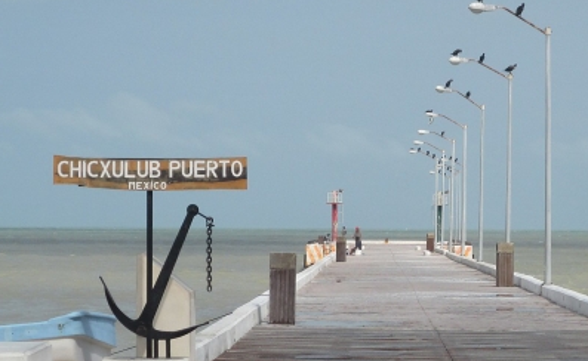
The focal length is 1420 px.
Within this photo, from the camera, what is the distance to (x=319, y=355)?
68.9 ft

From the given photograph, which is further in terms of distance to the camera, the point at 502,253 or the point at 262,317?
the point at 502,253

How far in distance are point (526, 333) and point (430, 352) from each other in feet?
14.7

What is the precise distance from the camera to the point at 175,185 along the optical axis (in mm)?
16872

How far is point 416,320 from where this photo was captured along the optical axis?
28889mm

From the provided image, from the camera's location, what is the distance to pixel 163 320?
55.3ft

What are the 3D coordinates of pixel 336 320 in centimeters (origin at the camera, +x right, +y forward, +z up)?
(88, 2885, -286)

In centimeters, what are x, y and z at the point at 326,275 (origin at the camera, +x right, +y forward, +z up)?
(124, 5380, -364)

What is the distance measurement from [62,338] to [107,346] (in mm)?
1081

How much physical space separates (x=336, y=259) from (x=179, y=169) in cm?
5725

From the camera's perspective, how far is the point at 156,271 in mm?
17440

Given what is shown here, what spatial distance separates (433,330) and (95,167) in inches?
425

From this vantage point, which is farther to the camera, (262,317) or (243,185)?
(262,317)

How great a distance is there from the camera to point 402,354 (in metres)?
21.2

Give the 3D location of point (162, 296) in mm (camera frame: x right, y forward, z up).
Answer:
(-1551, 16678, -1369)

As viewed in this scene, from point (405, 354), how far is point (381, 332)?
14.6ft

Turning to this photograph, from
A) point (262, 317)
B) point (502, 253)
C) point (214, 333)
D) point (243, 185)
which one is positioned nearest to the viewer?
point (243, 185)

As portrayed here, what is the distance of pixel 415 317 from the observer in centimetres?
2982

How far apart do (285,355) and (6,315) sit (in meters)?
28.0

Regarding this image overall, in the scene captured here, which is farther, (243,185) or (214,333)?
(214,333)

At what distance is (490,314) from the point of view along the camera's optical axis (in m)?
30.9

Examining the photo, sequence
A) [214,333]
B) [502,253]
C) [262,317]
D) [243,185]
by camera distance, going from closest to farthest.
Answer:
[243,185] < [214,333] < [262,317] < [502,253]

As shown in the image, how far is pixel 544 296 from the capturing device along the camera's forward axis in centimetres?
3821
